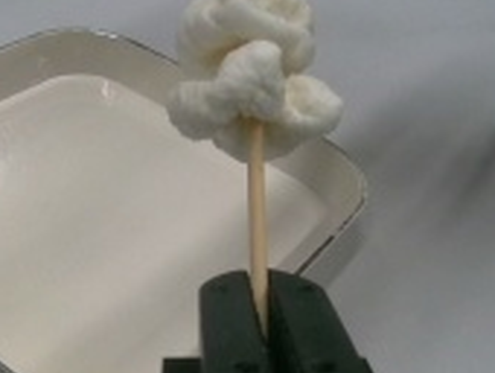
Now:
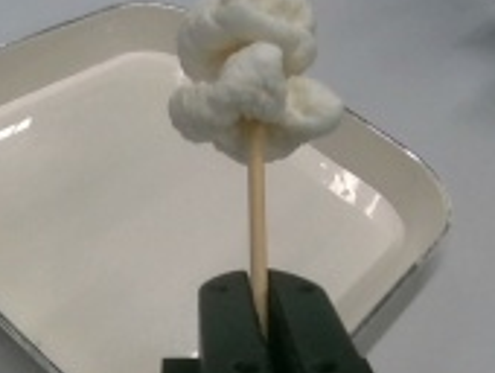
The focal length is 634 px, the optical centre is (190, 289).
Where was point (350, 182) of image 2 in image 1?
[273, 181]
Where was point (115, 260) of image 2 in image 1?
[52, 264]
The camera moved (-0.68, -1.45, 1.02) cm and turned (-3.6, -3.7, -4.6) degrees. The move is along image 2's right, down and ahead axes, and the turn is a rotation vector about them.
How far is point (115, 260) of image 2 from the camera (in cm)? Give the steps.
In image 1: (52, 264)
Lens distortion: small
Corrected for the turn = (52, 264) rotated by (3.6, 3.7, 4.6) degrees = (98, 215)
Shift in y = 215 - 260 = -45 px
Pixels from centre = 215 - 289 = -74 px
Depth = (focal length * move down - pixels from centre * move ahead) / shift = (634 * (-1.45) - (-74) * 1.02) / (-45) = (-919.3 - (-75.48)) / (-45) = -843.82 / (-45) = 18.8 cm
